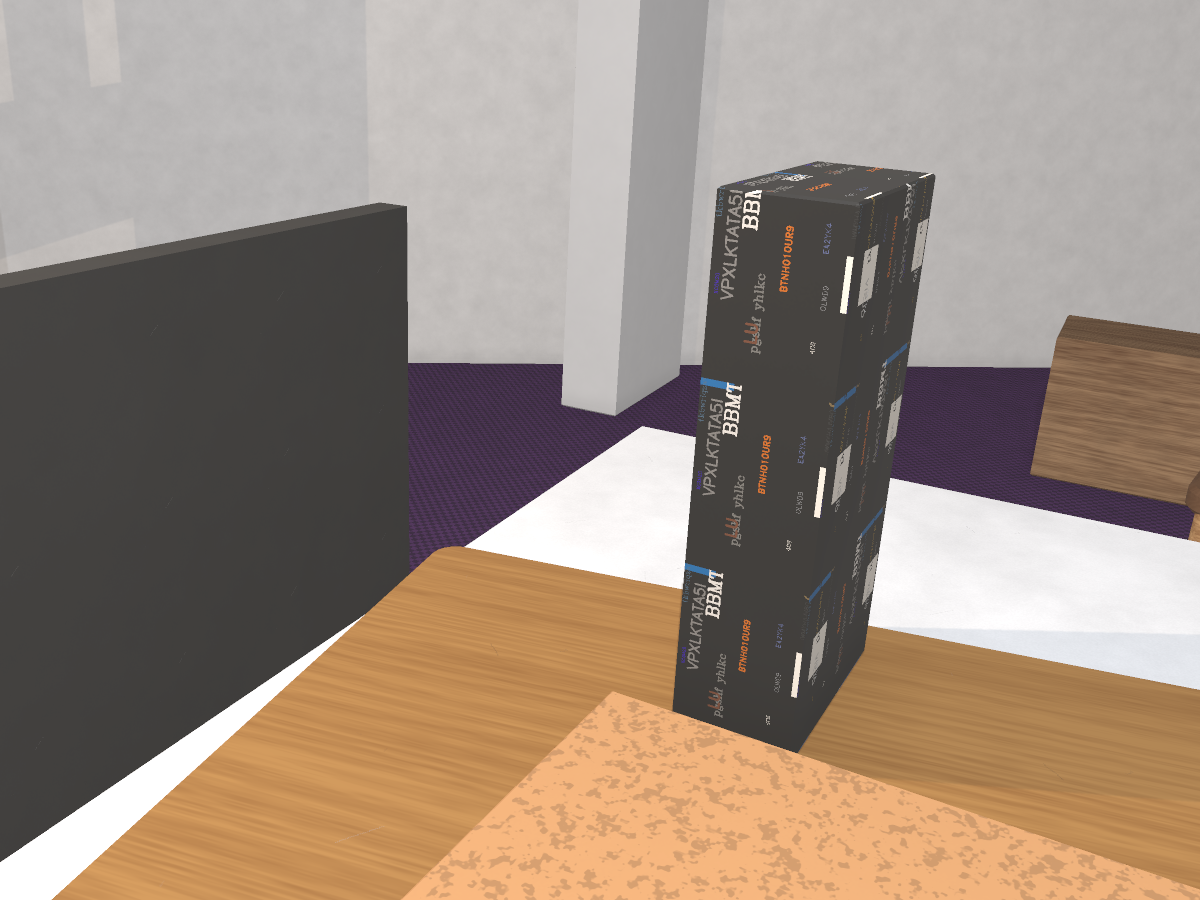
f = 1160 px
the box at (x=795, y=439) camera range = 0.3 metres
depth to the surface at (x=1196, y=323) = 3.6 metres
the surface at (x=852, y=13) camera range = 3.1 metres
measured depth of the surface at (x=54, y=197) = 3.0 metres
the surface at (x=586, y=255) camera distance = 2.8 metres
